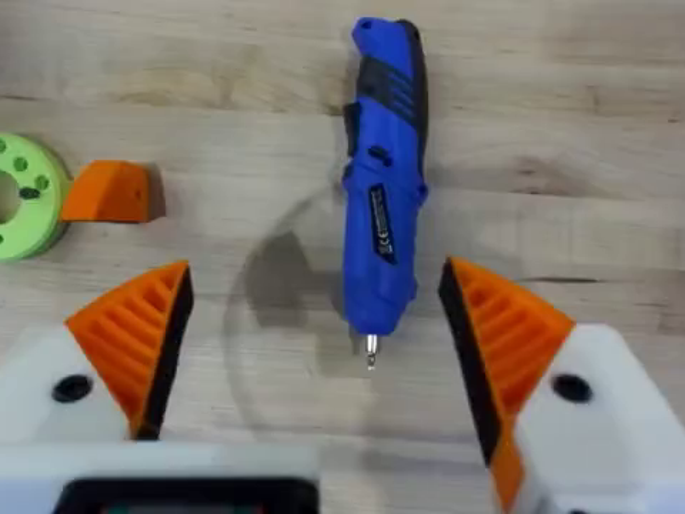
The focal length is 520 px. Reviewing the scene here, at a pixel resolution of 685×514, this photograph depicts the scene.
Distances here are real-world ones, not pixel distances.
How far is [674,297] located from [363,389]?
22.6 centimetres

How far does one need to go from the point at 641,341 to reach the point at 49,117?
0.446m

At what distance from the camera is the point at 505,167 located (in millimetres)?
370

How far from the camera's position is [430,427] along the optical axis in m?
0.378

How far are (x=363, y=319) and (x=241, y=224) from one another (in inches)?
4.31

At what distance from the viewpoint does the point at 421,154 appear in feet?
1.109

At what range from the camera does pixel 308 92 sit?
1.187ft

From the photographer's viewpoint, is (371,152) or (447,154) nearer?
(371,152)

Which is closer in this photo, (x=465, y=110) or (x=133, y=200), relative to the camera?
(x=133, y=200)

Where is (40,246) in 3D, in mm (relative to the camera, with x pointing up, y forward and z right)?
(7, 346, -207)

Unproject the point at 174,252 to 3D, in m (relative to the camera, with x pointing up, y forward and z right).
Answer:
(0.004, 0.365, -0.119)

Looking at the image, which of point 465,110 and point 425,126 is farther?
point 465,110

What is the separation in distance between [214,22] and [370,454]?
1.067ft

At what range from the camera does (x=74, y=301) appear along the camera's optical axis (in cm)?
36.4

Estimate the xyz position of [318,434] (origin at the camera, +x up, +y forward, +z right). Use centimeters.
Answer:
(-12.8, 37.6, -1.7)

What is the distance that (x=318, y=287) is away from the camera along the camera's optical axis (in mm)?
370

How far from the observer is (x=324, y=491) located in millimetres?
379

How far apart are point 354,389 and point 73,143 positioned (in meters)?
0.265

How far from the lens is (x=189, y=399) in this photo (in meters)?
0.371

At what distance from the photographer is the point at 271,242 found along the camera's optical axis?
0.367m

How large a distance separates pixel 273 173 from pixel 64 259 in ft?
0.530
